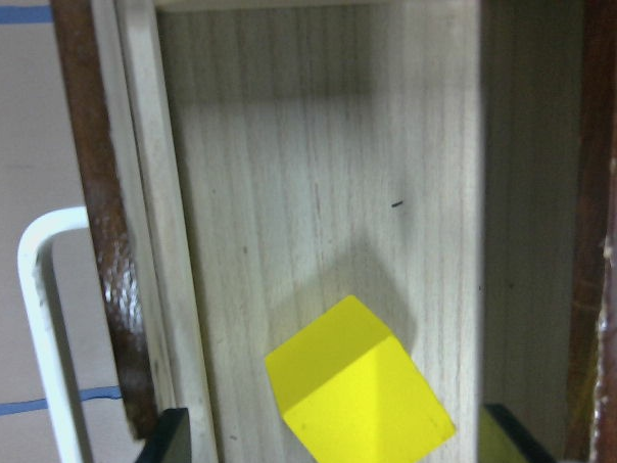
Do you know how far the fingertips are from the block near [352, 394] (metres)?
0.013 m.
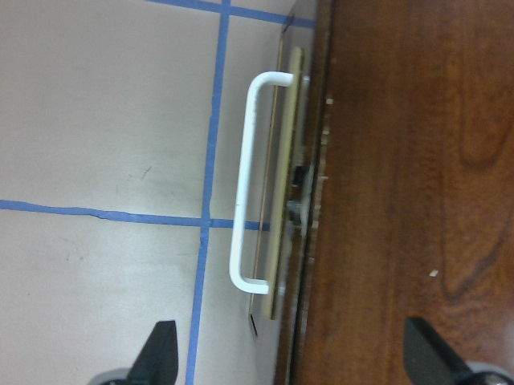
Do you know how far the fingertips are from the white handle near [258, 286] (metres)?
0.146 m.
